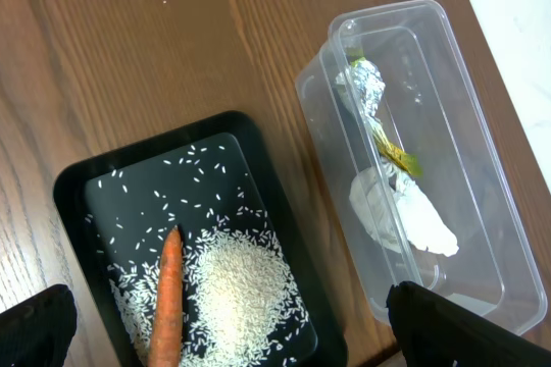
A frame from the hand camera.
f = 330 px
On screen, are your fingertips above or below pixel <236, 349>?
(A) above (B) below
A
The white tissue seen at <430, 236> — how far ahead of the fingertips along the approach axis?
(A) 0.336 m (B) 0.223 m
B
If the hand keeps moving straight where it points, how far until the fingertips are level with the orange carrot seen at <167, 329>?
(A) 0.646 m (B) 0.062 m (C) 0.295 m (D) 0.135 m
D
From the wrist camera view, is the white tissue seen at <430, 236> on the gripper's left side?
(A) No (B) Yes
A
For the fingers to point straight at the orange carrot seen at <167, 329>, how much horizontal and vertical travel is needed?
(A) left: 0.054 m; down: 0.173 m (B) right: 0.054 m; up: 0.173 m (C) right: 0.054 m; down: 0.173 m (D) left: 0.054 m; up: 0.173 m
A
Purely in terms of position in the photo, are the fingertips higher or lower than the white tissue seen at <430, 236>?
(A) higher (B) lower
B
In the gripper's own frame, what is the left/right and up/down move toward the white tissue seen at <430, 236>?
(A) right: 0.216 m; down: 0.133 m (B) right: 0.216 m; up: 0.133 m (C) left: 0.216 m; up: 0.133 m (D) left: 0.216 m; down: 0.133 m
A
